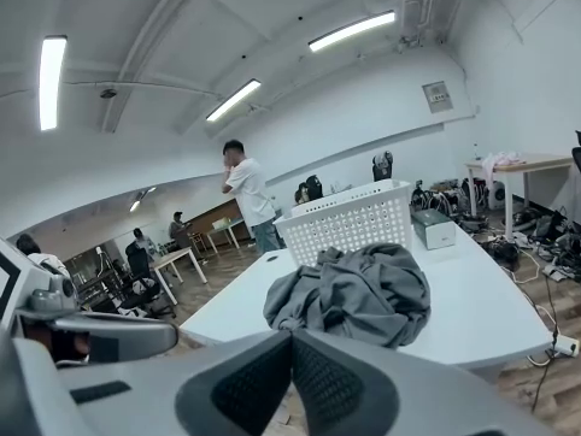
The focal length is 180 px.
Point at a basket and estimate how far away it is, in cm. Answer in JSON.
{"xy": [350, 219], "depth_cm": 39.5}
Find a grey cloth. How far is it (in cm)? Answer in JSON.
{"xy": [369, 294], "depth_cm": 25.3}
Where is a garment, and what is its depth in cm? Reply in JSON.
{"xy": [266, 241], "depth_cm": 183.9}
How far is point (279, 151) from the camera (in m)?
3.94
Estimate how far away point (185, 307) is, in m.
2.43
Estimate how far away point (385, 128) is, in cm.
285.1
